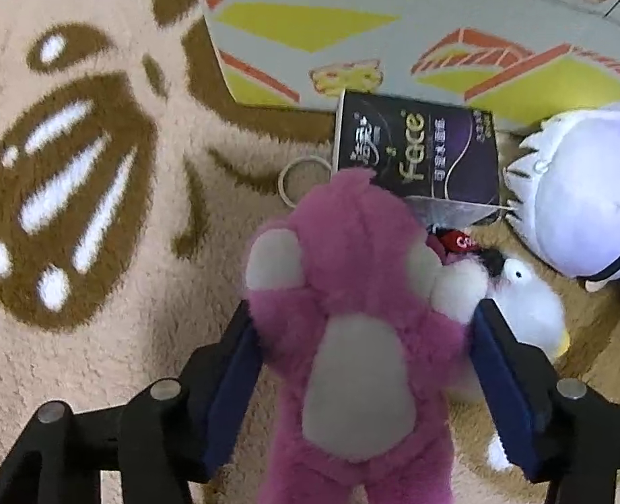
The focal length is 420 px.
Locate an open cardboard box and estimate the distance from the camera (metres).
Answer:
(441, 31), 0.110 metres

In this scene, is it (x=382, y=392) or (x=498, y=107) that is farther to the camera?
(x=498, y=107)

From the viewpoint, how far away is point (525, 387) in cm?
7.5

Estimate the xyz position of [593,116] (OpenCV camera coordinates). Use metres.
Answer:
(0.112, -0.052, 0.130)

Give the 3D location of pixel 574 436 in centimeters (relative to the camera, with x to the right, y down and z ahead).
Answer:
(4.7, 3.6, 6.0)

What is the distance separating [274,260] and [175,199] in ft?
0.26

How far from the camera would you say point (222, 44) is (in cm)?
13.1

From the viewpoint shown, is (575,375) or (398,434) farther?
(575,375)

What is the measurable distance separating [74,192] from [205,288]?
0.259 ft

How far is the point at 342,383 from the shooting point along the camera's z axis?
105 millimetres

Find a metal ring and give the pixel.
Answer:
(303, 177)

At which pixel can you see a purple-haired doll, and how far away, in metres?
(603, 206), 0.120 metres

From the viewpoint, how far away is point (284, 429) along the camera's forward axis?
0.11 m

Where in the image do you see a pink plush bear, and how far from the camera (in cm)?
[357, 354], 10.6 cm

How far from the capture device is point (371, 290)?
0.11 m

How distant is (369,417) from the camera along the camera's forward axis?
4.04 inches

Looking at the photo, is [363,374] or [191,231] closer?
[363,374]

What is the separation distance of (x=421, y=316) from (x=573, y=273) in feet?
0.28

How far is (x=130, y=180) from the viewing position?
171 millimetres

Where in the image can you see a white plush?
[529, 307]

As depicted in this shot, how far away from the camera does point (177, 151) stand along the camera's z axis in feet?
0.57
